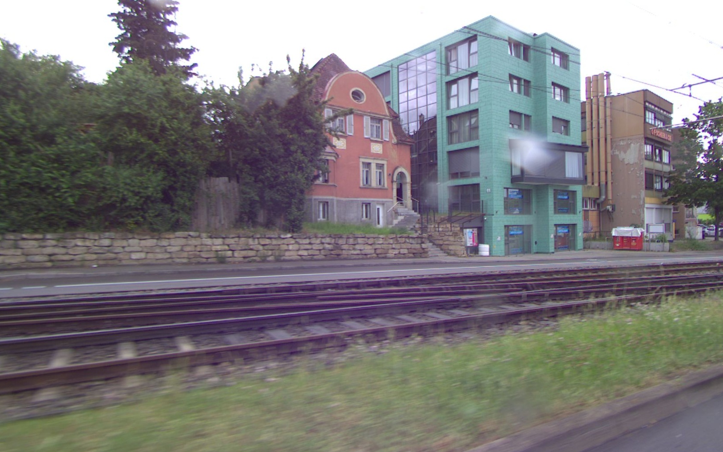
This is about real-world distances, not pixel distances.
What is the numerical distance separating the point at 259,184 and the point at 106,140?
6.62 metres

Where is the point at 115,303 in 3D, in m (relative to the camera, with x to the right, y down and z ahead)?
(-4.37, 1.33, 7.75)

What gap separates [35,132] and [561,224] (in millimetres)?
43495

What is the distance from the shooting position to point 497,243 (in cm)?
3474

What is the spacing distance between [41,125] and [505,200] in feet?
102

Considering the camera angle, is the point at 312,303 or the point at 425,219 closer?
the point at 312,303

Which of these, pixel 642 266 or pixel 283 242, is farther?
pixel 283 242

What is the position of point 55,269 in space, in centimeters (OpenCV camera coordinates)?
(-1089, 148, 1548)

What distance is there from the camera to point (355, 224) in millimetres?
25461

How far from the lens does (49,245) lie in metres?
16.3

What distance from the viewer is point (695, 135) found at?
4655 centimetres

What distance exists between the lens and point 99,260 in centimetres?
1702

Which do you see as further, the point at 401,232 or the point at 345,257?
the point at 401,232

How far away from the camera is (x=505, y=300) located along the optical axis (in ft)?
30.0

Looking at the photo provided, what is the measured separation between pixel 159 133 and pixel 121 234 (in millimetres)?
4742

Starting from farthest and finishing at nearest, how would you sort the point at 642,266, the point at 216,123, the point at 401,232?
1. the point at 401,232
2. the point at 216,123
3. the point at 642,266

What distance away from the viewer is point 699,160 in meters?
46.1

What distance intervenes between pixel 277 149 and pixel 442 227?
13.7 meters

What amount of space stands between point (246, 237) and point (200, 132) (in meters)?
4.89

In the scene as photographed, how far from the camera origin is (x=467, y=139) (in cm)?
3565

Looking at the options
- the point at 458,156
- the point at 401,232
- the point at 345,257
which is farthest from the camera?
the point at 458,156

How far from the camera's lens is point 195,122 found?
19672 millimetres

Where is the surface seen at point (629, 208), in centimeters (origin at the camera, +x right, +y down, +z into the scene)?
(2906, -178, 4773)
